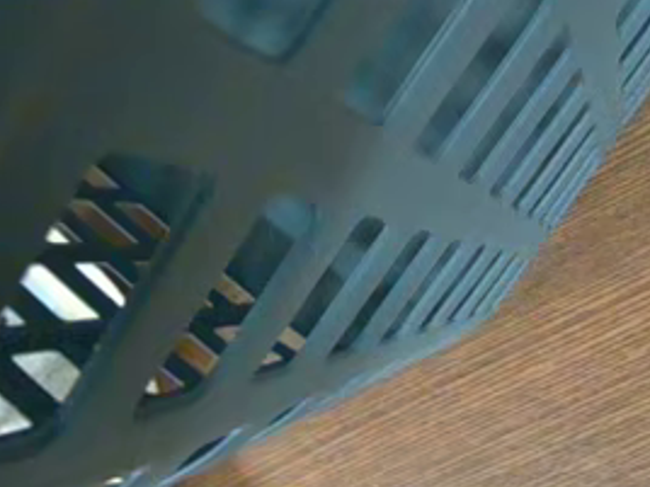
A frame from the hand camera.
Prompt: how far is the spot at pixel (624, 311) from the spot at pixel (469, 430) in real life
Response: 7.1 cm

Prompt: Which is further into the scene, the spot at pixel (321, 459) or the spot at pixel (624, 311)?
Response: The spot at pixel (321, 459)

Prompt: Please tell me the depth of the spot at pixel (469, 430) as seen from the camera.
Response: 28.1 cm

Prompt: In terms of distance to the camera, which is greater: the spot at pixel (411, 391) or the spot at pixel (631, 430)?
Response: The spot at pixel (411, 391)

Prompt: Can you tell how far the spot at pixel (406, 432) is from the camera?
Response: 29.1 cm

